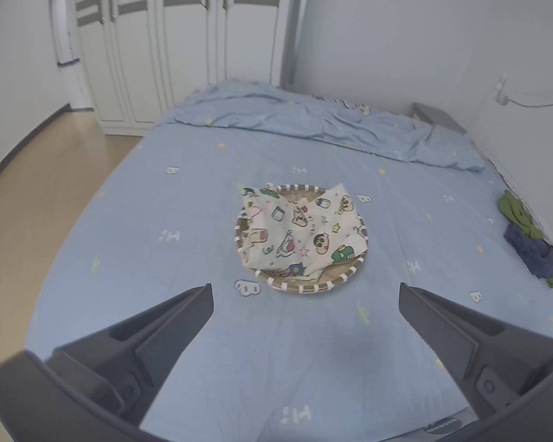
Camera-to-spot at [205, 237] range?
It's roughly 0.484m from the lens.

quick q: the spot at [144, 148] farther from cam than the spot at [404, 71]? Return a boolean.
False

The spot at [351, 296] is it farther from camera than the spot at [384, 41]? Return a boolean.
False

